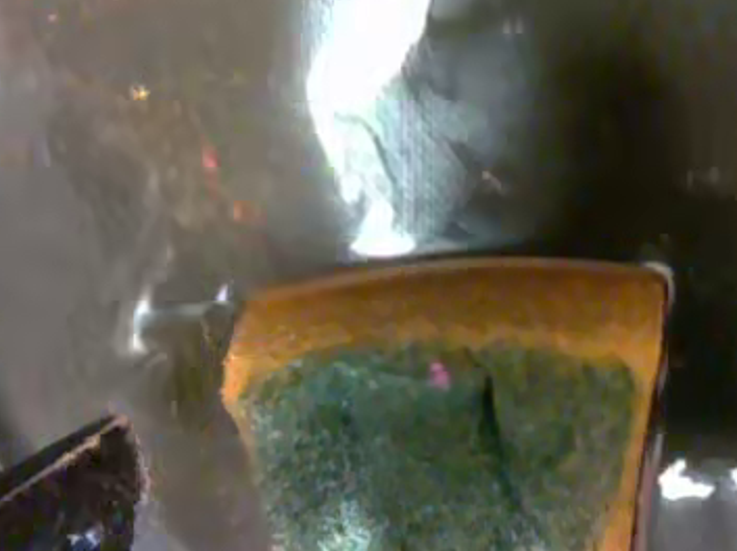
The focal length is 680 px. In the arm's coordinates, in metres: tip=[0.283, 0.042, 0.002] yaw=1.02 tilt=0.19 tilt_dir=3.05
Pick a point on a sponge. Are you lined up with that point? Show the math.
Sponge: at (449, 380)
Where the gripper would land: (460, 454)
Offset right in the picture ≈ -0.001 m
Offset up in the picture ≈ 0.016 m
Picture right, in the arm's axes = (cos(yaw), sin(yaw)) = (cos(1.02), sin(1.02)) = (0.523, 0.852)
Picture up, in the arm's axes = (-sin(yaw), cos(yaw)) = (-0.852, 0.523)
Move = offset right × picture right + offset up × picture up = -0.001 × (0.523, 0.852) + 0.016 × (-0.852, 0.523) = (-0.014, 0.008) m
Goal = tip + move = (0.283, 0.042) + (-0.014, 0.008) = (0.269, 0.050) m
Length of the move = √((-0.014)² + 0.008²) = 0.016 m
Lined up (within 0.02 m)? 0.016 < 0.02, so yes
